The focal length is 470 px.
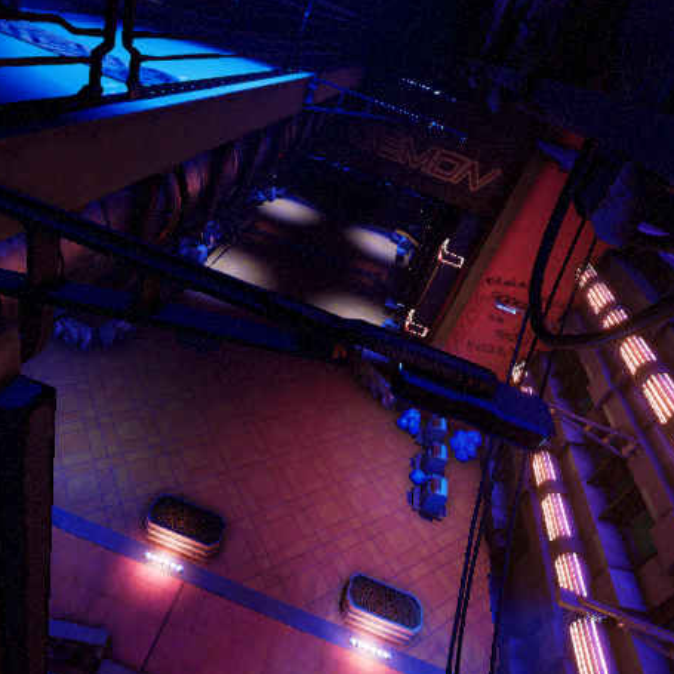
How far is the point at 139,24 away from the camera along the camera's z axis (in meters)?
8.30

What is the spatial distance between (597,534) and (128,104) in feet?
45.8

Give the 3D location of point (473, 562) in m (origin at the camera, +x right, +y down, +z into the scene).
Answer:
(1.28, 2.09, 4.73)

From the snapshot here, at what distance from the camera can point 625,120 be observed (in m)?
2.00

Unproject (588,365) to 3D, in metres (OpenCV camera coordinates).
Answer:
(8.08, 0.83, 15.59)

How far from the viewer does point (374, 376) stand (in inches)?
880

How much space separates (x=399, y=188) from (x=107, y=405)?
15.6 m

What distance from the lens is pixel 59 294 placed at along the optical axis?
2343mm

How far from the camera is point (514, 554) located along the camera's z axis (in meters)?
17.0

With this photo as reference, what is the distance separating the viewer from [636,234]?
3964mm

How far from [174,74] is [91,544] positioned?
1288 cm

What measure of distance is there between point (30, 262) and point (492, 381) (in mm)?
2240

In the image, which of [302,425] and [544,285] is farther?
[302,425]

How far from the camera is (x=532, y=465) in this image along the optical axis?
1609cm

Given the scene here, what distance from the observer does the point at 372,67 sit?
15.4 meters

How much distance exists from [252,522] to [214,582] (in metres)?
2.17

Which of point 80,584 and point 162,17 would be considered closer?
point 162,17

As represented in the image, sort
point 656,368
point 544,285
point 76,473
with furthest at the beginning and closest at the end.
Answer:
point 544,285
point 76,473
point 656,368

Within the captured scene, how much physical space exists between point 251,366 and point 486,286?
34.7ft

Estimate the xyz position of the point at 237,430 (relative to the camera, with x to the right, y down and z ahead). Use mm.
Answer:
(-3789, 3458, 18345)

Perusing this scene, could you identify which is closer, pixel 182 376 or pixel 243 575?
pixel 243 575

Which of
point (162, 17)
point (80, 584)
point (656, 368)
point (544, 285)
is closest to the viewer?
point (162, 17)

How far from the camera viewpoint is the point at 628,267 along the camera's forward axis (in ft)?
51.5
